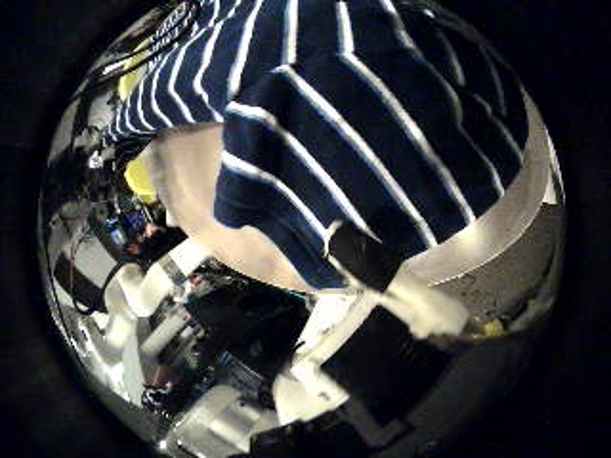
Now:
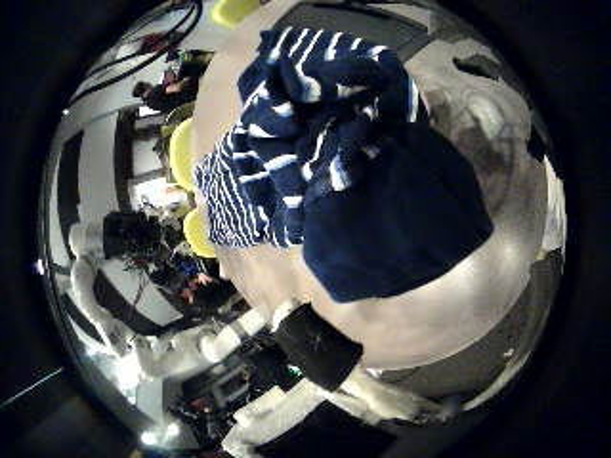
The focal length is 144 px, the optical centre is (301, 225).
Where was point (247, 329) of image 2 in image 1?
[181, 265]
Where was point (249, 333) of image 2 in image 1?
[183, 271]
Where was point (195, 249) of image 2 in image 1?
[134, 186]
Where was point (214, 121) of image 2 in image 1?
out of view
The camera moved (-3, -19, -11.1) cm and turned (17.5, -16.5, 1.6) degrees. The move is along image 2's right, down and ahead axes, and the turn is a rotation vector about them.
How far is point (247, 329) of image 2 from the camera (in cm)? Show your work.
Same point in image 1: (181, 265)
Lens distortion: too large to triangulate
Depth by eye ≈ 48.7 cm
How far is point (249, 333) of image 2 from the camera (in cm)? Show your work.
Same point in image 1: (183, 271)
Lens distortion: too large to triangulate
Depth by eye ≈ 48.6 cm
